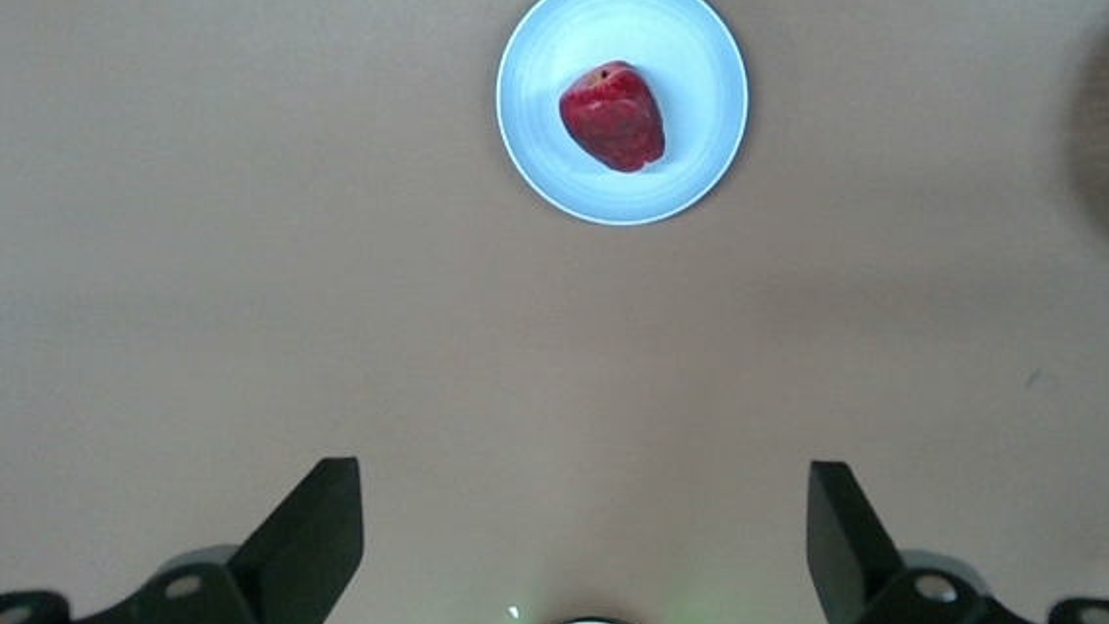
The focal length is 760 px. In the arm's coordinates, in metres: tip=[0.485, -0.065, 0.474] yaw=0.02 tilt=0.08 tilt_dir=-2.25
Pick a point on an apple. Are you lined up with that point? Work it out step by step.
Apple: at (611, 114)
Where the gripper would land: (650, 211)
Offset right in the picture: about -0.025 m
Offset up in the picture: about 0.079 m
Picture right, in the arm's axes = (cos(yaw), sin(yaw)) = (cos(0.02), sin(0.02)) = (1.000, 0.020)
Picture up, in the arm's axes = (-sin(yaw), cos(yaw)) = (-0.020, 1.000)
Move = offset right * picture right + offset up * picture up = -0.025 * (1.000, 0.020) + 0.079 * (-0.020, 1.000) = (-0.027, 0.079) m
New position = tip + move = (0.485, -0.065) + (-0.027, 0.079) = (0.458, 0.014) m
Length of the move = sqrt((-0.027)^2 + 0.079^2) = 0.083 m
Lined up (within 0.02 m)? 0.083 >= 0.02, so no
